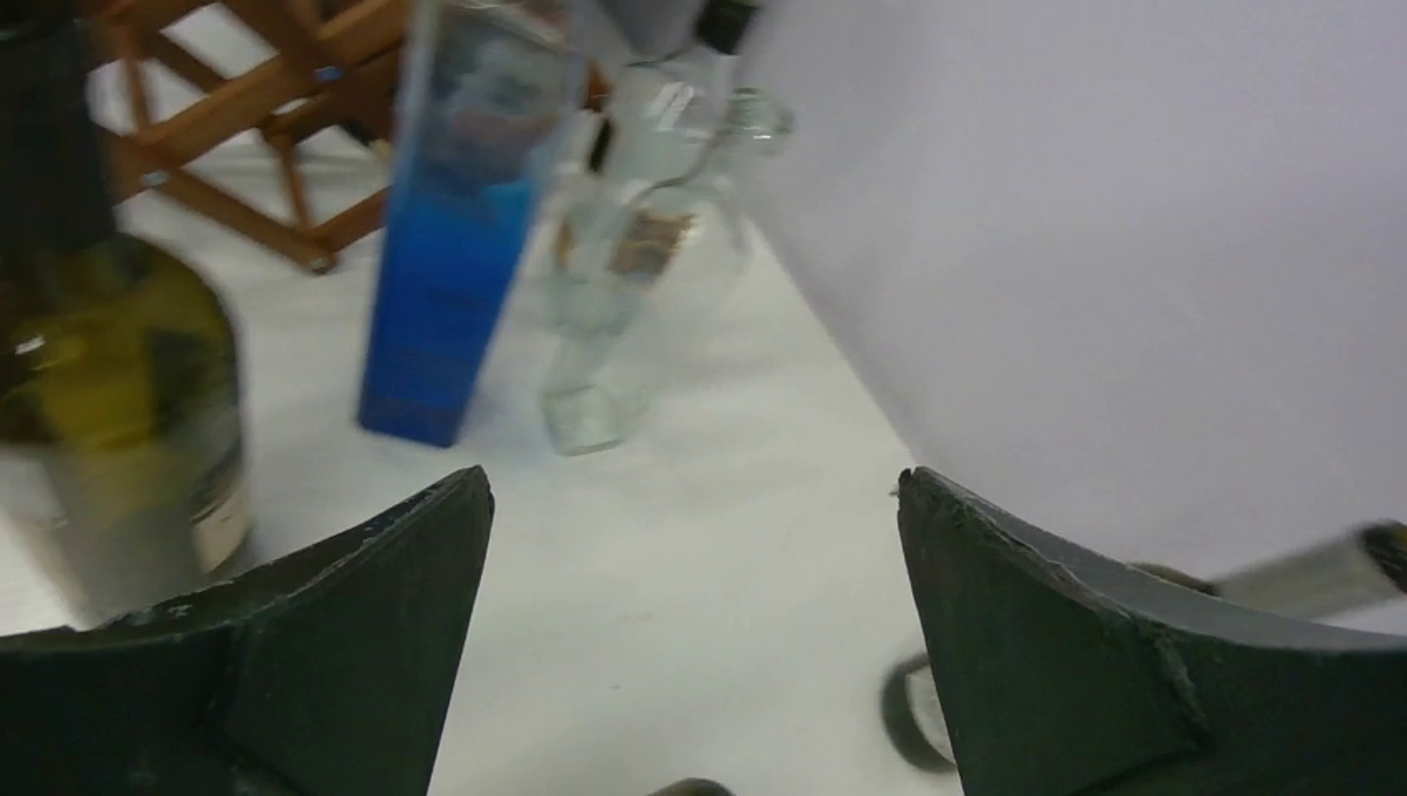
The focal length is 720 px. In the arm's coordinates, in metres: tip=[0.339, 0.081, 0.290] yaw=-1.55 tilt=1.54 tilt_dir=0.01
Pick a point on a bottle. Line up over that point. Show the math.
Bottle: at (661, 266)
Spot straight below the gripper: (433, 742)
Gap right in the image ≈ 0.071 m
Gap up in the image ≈ 0.291 m
Image right, in the arm's axes = (cos(yaw), sin(yaw)) = (cos(-1.55), sin(-1.55)) = (0.021, -1.000)
Image up, in the arm's axes = (-sin(yaw), cos(yaw)) = (1.000, 0.021)
Move = gap right × image right + gap up × image up = 0.071 × (0.021, -1.000) + 0.291 × (1.000, 0.021) = (0.292, -0.065) m
Target = tip + move = (0.339, 0.081) + (0.292, -0.065) = (0.631, 0.016) m
Length of the move = √(0.292² + (-0.065)²) = 0.299 m
Lined up before moving (within 0.02 m)? 0.299 ≥ 0.02, so no
